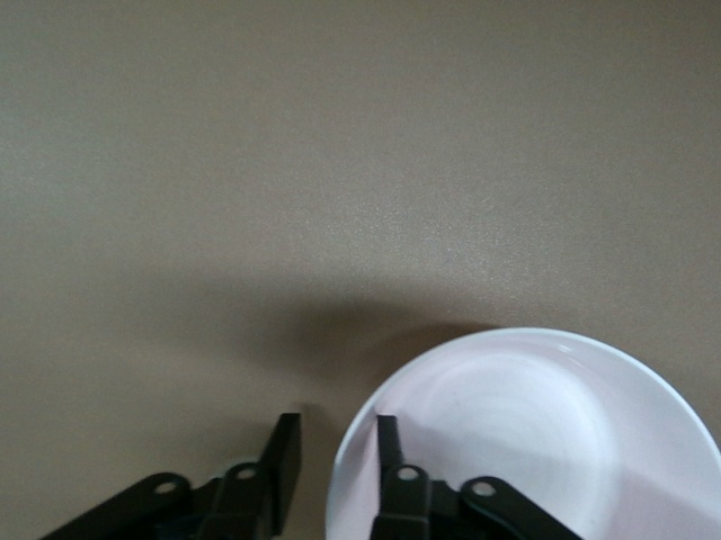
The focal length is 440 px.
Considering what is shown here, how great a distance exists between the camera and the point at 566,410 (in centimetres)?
15.7

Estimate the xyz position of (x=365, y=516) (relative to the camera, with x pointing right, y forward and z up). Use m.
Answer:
(0.001, 0.155, -0.087)

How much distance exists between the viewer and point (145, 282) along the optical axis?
0.177 meters

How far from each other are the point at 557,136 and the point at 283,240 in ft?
0.369

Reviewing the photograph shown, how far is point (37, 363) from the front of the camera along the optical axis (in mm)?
182

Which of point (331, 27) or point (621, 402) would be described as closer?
point (621, 402)

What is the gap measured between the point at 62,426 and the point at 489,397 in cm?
17.5

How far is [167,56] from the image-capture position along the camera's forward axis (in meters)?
0.174

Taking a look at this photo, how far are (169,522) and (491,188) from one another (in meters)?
0.147

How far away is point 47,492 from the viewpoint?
18.3 cm

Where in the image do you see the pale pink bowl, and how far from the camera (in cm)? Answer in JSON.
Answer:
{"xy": [530, 439], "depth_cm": 16.0}

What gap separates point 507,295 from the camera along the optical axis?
0.168 metres

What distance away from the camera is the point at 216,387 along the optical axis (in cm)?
17.7

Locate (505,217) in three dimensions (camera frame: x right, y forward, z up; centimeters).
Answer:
(5.4, 16.7, 2.2)

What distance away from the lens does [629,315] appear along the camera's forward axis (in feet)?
0.540

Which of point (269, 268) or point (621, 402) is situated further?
point (269, 268)

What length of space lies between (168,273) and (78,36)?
0.339 ft

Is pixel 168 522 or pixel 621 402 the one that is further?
pixel 621 402
